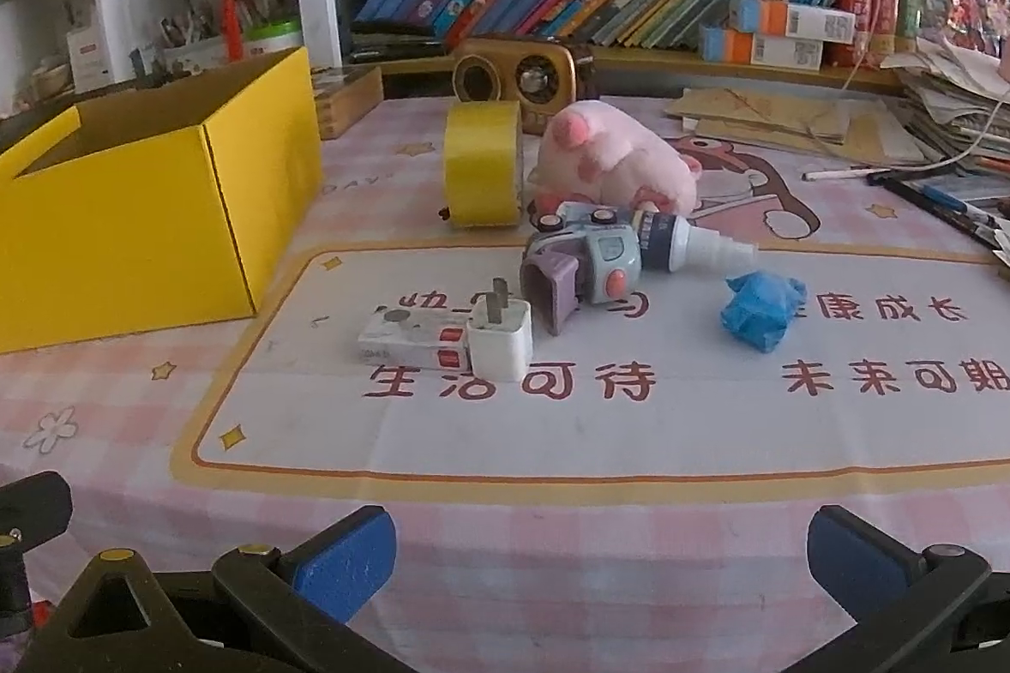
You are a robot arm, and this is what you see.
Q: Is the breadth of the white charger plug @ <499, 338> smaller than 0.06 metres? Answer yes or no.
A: yes
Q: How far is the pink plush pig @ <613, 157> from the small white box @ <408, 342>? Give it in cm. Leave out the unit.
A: 17.0
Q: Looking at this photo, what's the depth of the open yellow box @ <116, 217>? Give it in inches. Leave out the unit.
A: 10.7
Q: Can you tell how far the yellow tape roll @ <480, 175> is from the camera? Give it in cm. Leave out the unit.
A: 36.2
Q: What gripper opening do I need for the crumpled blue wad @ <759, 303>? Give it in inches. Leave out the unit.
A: 1.4
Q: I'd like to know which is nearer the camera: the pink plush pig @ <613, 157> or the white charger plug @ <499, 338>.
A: white charger plug
